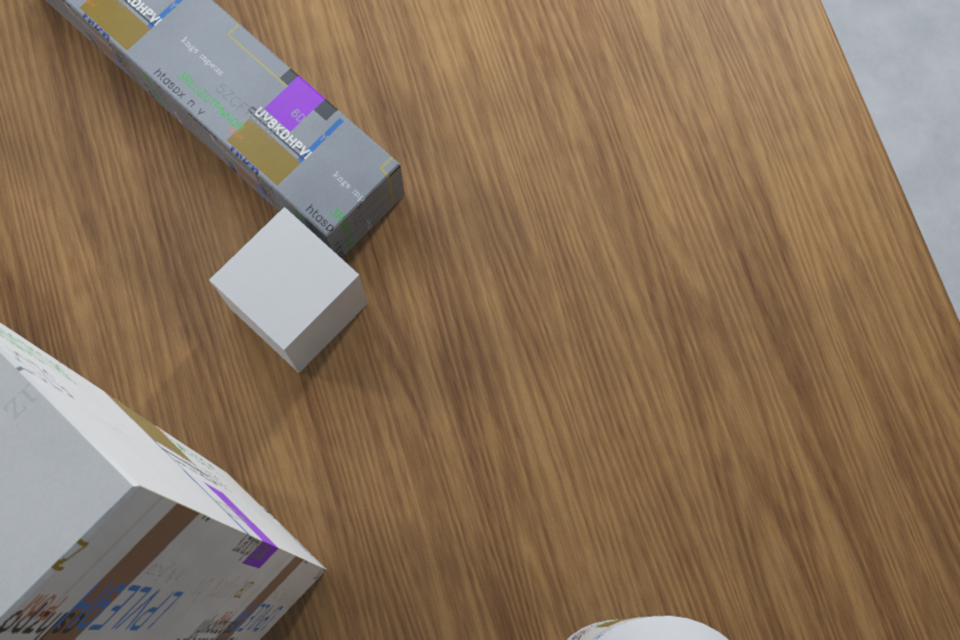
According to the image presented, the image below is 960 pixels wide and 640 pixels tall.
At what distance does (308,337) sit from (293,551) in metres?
0.105

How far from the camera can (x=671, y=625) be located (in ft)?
1.159

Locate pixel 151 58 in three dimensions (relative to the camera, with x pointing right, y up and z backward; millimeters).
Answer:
(-144, 115, -510)

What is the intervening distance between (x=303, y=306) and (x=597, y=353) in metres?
0.132

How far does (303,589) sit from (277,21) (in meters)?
0.267

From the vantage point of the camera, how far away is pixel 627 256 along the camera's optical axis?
527 millimetres

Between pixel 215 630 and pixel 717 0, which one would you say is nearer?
pixel 215 630

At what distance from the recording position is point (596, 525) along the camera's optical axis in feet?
1.627

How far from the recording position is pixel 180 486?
0.274 meters

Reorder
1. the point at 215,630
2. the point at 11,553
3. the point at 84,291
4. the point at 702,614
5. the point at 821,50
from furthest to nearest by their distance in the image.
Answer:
the point at 821,50
the point at 84,291
the point at 702,614
the point at 215,630
the point at 11,553

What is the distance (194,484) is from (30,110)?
0.998 feet

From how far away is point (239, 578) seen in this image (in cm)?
35.1

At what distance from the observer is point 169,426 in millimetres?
505

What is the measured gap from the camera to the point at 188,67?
1.669 feet

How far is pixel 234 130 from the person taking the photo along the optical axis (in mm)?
501

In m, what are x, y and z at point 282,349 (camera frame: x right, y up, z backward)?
(-0.081, -0.012, -0.474)
